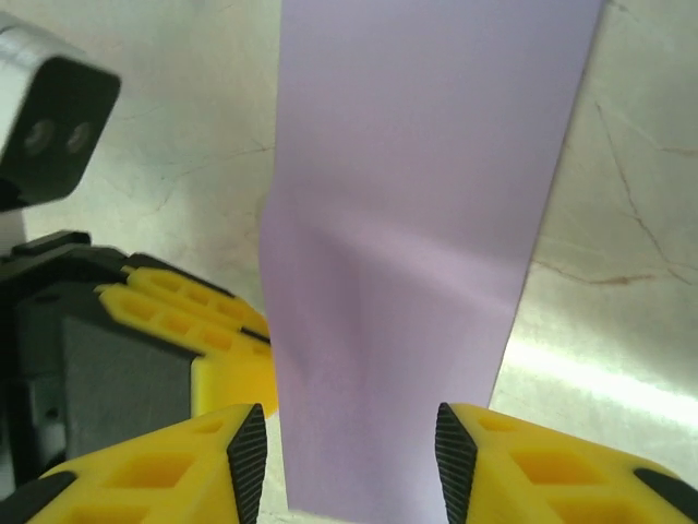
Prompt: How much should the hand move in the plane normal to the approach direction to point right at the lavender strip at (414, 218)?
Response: right: 2.0 cm, up: 2.6 cm

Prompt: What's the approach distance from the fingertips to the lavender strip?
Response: 5.8 cm

